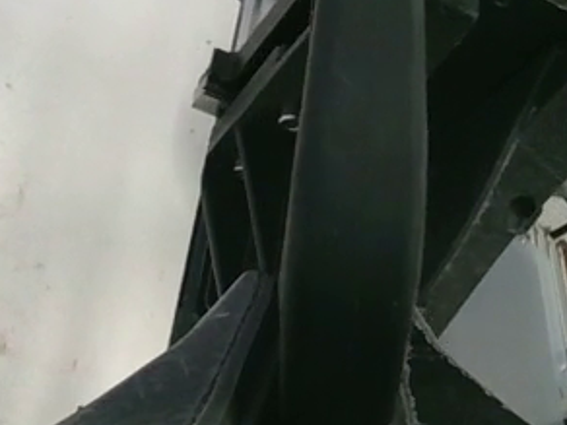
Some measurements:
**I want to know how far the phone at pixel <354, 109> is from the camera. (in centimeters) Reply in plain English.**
Around 8.0 centimeters.

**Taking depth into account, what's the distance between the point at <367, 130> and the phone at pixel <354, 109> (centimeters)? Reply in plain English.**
It's about 0.3 centimeters.

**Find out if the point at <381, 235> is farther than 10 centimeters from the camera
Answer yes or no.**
no

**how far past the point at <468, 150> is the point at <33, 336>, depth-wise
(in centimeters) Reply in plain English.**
The point at <33, 336> is farther by 25.6 centimeters.

